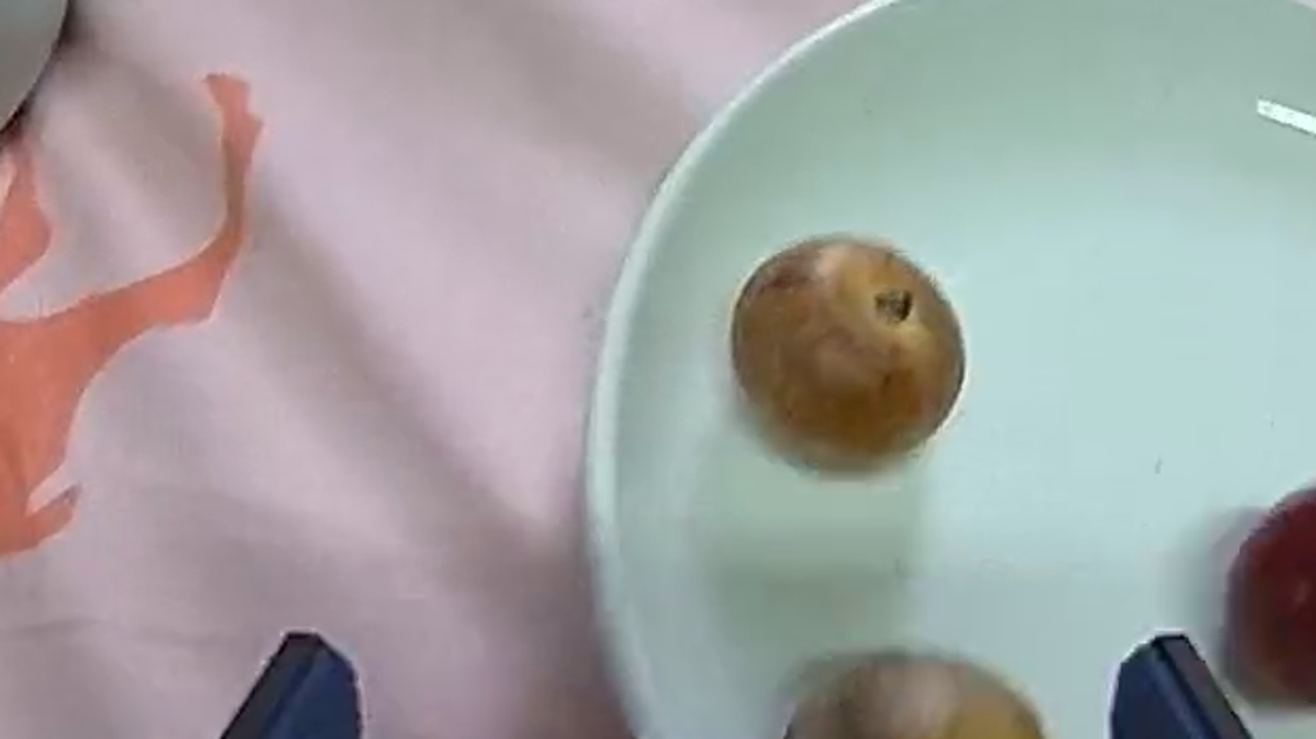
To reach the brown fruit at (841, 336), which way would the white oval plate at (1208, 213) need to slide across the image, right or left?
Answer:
left
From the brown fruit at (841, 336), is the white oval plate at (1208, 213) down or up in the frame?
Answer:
up
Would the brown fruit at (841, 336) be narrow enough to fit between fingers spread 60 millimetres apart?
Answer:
yes
